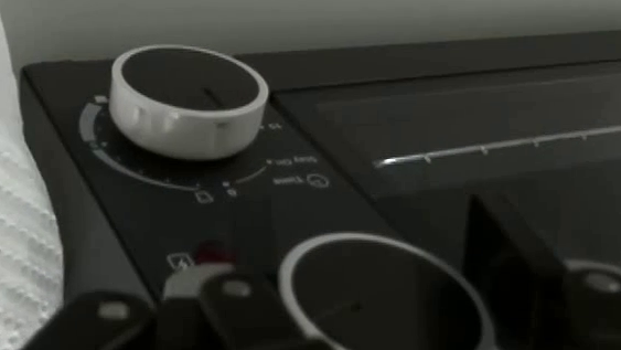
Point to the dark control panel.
(462, 129)
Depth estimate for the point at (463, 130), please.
11.7 inches.
